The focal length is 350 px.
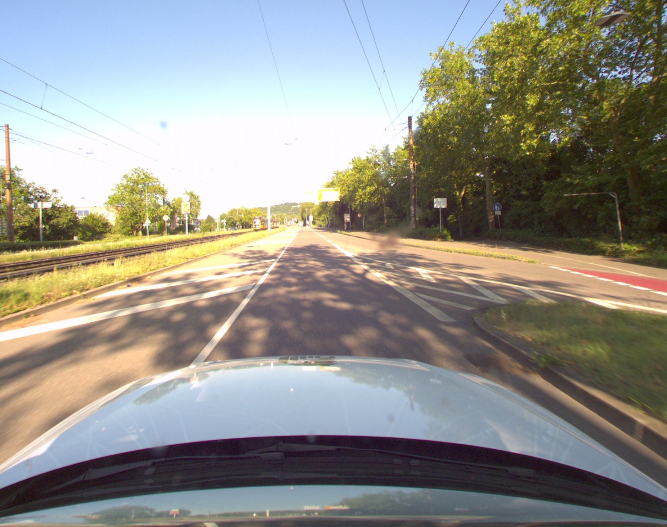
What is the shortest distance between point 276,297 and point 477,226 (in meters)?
35.0

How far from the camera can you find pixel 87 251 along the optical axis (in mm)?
20281

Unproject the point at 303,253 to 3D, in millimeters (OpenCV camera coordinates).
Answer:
(-1719, -583, 18766)

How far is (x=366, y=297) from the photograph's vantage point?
749 cm

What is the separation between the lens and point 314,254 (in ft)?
57.4

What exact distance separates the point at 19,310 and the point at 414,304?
22.5 ft

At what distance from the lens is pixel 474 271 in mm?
11765

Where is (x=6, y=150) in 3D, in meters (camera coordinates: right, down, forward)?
(-30.60, -10.27, 29.02)

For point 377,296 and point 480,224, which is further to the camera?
point 480,224

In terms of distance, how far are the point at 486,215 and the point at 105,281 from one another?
112 ft

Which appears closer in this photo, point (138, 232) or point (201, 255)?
point (201, 255)

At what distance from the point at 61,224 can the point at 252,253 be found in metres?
47.7

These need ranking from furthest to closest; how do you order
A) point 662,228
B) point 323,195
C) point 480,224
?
point 323,195, point 480,224, point 662,228

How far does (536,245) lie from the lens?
74.3 ft

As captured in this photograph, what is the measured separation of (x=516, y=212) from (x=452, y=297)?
23379 millimetres

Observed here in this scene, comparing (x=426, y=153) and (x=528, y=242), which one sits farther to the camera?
(x=426, y=153)

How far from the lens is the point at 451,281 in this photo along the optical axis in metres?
9.62

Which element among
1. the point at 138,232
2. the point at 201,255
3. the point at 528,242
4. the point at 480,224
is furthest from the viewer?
the point at 138,232

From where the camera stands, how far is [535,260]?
15.2 metres

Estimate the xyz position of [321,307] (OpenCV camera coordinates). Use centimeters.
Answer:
(-25, 77, 658)

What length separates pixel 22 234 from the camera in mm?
43276

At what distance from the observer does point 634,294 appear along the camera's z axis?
8614 mm

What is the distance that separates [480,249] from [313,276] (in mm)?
12442
